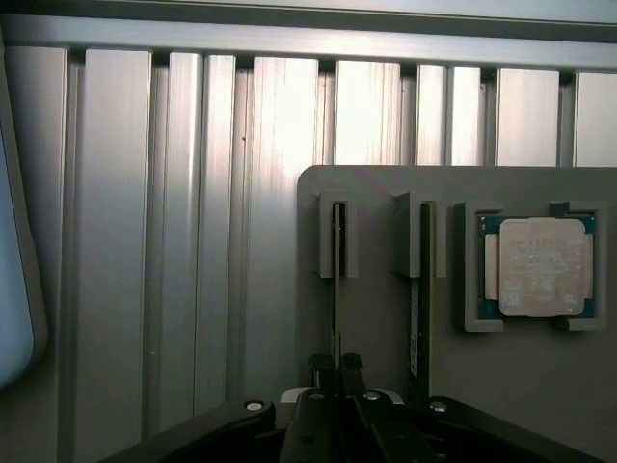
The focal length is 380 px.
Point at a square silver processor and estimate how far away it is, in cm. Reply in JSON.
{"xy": [543, 265], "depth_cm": 16.4}
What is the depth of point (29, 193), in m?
0.175
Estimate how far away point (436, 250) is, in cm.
15.3
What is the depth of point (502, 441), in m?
0.083
